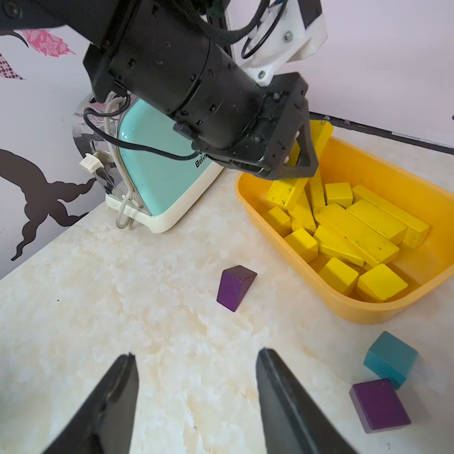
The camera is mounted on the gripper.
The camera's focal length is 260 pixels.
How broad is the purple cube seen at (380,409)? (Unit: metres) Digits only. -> 0.034
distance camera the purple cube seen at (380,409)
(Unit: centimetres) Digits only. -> 20.6
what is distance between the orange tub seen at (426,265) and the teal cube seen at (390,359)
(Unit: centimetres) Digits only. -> 12.7
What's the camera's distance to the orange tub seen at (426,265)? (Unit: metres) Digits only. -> 0.285
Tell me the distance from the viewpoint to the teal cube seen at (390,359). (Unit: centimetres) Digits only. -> 22.1
